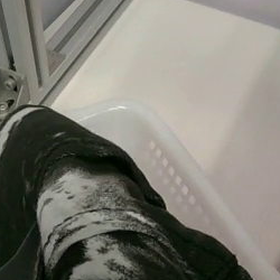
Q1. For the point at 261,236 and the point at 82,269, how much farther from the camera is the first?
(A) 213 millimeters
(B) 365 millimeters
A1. (B)

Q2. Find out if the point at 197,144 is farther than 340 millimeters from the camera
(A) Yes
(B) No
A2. (A)

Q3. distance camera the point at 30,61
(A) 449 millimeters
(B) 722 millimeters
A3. (A)

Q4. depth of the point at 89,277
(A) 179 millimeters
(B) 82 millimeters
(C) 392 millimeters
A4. (B)

